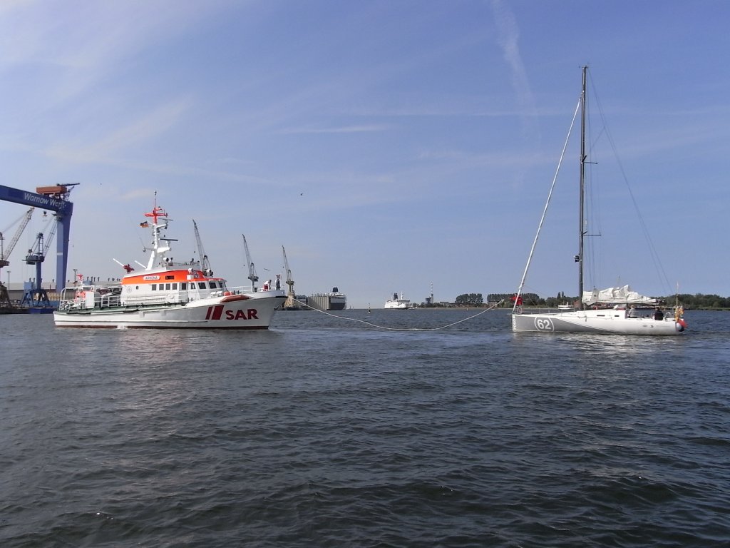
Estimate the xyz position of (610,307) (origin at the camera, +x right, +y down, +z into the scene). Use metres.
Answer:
(19.75, 2.67, 40.72)

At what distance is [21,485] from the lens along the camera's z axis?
28.8 ft

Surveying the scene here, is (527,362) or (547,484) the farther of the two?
(527,362)

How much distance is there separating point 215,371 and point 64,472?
39.6 ft

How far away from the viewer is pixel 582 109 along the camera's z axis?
143 feet

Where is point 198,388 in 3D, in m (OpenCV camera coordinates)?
(-5.81, 3.99, 17.67)

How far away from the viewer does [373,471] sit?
945cm

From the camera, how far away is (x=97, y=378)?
19875mm

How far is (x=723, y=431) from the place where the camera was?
1250 centimetres

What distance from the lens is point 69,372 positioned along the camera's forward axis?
842 inches

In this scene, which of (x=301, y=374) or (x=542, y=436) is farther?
(x=301, y=374)

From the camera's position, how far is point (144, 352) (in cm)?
2889

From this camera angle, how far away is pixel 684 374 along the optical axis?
21188 millimetres

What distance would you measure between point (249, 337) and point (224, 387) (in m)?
21.1

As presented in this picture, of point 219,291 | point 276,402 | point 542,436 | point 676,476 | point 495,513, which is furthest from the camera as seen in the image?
point 219,291

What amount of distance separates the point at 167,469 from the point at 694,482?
9691mm

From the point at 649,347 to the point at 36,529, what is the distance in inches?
1296

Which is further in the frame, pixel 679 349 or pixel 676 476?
pixel 679 349

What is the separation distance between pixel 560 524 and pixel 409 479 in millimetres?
2597

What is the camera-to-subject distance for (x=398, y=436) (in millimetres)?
11742

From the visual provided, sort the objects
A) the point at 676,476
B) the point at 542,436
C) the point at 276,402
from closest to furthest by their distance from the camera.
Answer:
the point at 676,476 → the point at 542,436 → the point at 276,402

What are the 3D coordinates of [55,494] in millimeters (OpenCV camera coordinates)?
(-5137, 3659, 8398)

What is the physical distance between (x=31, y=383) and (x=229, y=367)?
290 inches
